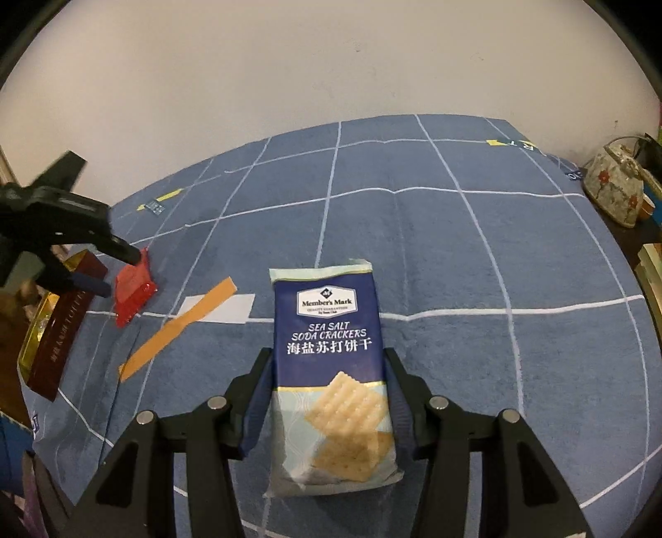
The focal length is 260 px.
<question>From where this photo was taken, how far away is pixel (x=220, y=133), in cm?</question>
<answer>39.7 centimeters</answer>
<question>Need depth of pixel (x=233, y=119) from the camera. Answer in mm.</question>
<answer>375 millimeters</answer>
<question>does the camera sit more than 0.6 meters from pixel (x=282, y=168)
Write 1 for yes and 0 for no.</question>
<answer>0</answer>
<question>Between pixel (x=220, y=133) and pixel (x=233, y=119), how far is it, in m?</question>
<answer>0.041 meters</answer>
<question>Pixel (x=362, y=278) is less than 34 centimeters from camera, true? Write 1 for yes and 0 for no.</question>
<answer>1</answer>
